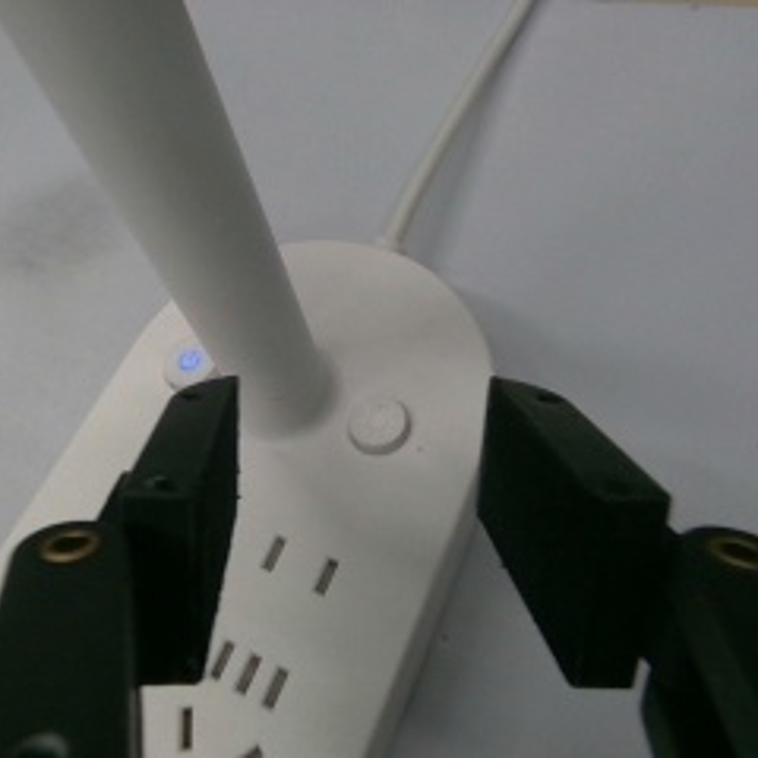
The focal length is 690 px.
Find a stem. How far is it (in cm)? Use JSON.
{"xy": [178, 175], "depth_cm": 10.0}
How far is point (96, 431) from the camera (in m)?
0.178
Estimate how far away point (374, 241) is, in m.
0.211
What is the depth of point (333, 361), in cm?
17.2
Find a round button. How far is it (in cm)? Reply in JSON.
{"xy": [377, 424], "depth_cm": 15.7}
